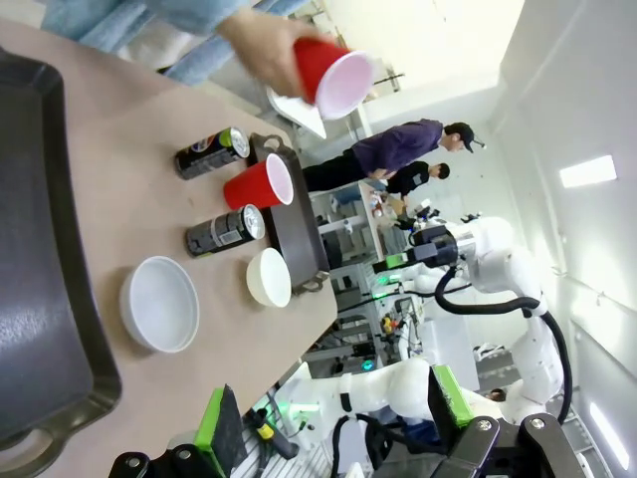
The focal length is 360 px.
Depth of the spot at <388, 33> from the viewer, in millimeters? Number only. 3375
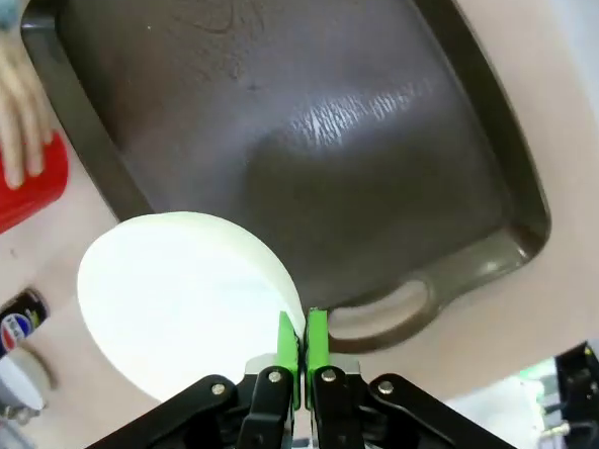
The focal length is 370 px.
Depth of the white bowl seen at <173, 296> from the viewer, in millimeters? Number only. 162
